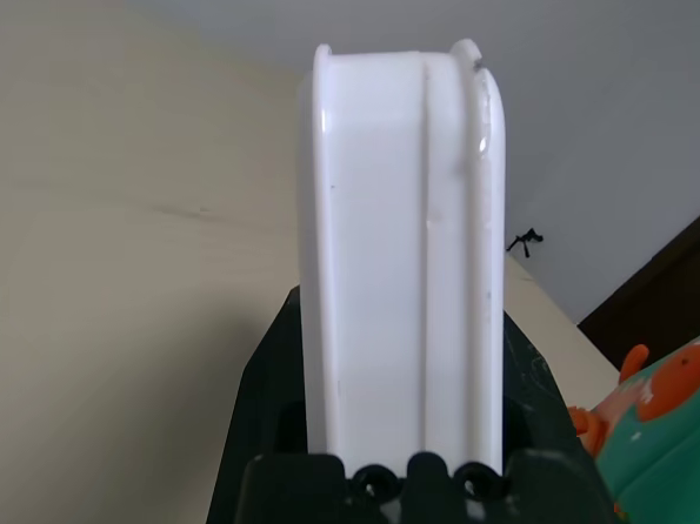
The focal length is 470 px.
[request] What distance is the pencil case located at <404, 246> from the camera at? (Unit: m)
[reply] 0.065 m.
[request] What's the depth of the spot at pixel <577, 464> in this frame? (Unit: m)
[reply] 0.062 m.
[request] Let me know the depth of the spot at pixel <420, 483>. (Unit: m)
[reply] 0.060 m.
